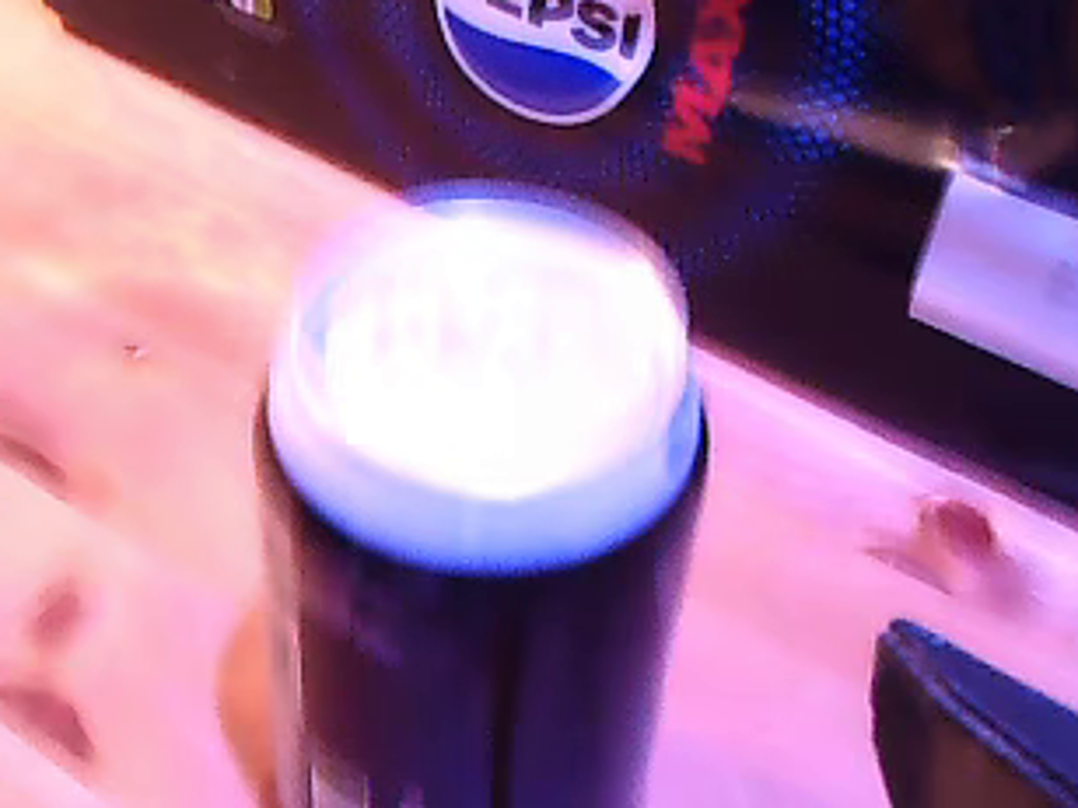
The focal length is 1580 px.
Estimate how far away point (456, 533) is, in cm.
19.9
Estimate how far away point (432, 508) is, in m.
0.199
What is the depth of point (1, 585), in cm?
32.7
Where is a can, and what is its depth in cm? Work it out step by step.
Position in the image: (481, 452)
Edge pixels: (271, 568), (684, 568)
Span in pixels = 684 - 271 = 413 px
Real span ≈ 5.7 cm
Depth = focal length · real span / span in pixels = 1580 · 5.7 / 413 = 21.8 cm
